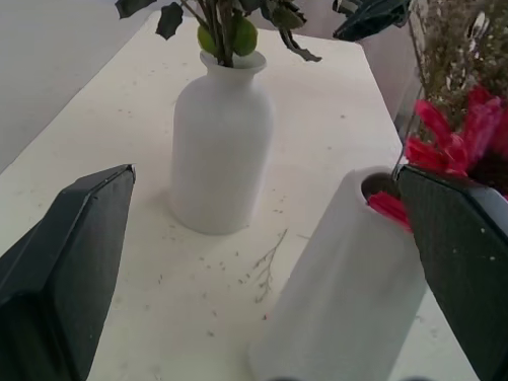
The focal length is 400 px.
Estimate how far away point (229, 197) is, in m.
0.299
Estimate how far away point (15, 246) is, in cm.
6.5
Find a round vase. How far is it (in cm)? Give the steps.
Pixel: (223, 120)
Edges: (173, 140), (270, 145)
Span in the image = sqrt((270 - 173)**2 + (145 - 140)**2) = 97 px
Real span ~ 7.0 cm
Distance = focal length * real span / span in the image = 400 * 7.0 / 97 = 28.9 cm
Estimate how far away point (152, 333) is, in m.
0.247
